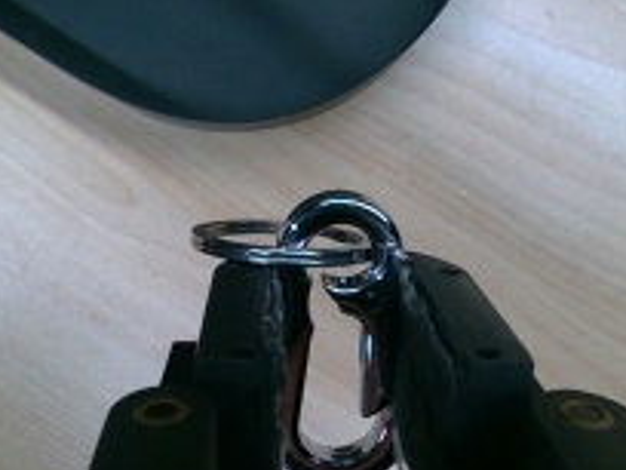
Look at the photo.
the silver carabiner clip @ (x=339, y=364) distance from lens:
22.8 centimetres.
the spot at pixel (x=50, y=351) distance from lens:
22.3 centimetres.
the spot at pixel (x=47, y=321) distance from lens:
22.2 centimetres.
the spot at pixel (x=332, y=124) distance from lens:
22.4 centimetres.
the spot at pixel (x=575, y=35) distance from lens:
22.6 centimetres.
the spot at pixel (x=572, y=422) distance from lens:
7.2 centimetres.
